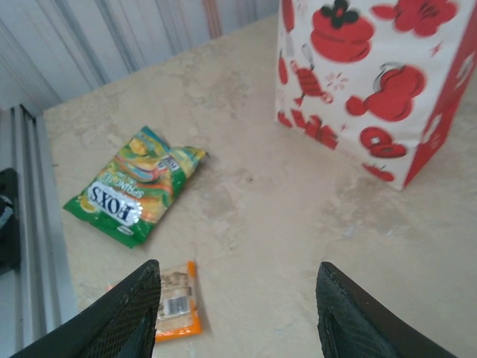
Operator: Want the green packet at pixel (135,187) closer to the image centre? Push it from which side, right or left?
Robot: left
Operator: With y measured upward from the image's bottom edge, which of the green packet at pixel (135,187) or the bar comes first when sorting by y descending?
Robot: the green packet
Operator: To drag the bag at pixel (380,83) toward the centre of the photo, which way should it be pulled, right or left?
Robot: left
